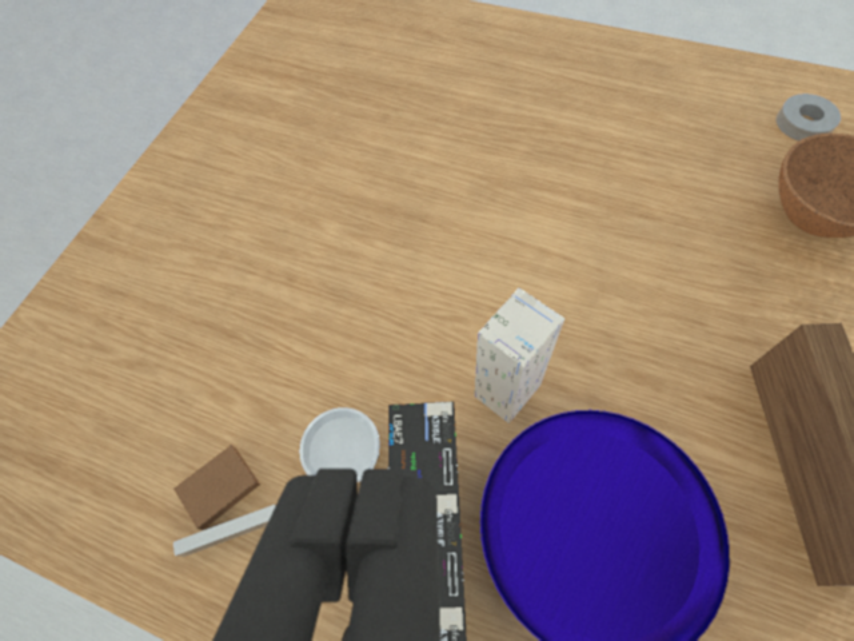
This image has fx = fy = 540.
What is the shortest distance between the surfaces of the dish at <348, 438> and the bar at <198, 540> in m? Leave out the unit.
0.041
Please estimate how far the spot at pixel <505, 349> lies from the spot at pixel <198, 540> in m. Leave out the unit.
0.352
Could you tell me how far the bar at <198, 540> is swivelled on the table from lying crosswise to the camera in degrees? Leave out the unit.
20
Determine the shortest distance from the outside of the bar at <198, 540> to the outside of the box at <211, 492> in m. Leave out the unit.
0.005
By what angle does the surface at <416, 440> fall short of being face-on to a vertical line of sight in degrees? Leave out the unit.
0
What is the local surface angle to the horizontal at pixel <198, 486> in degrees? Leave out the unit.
0
